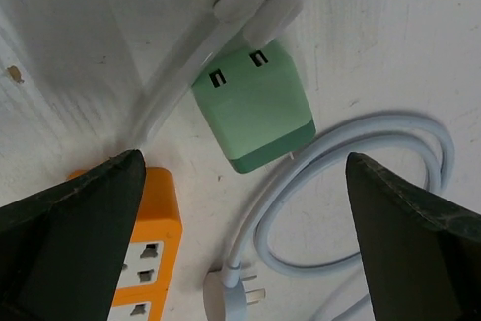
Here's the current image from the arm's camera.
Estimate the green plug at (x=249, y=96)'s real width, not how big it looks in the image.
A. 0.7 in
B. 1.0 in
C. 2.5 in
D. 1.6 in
D
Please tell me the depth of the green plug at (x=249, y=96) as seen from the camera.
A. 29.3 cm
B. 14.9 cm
B
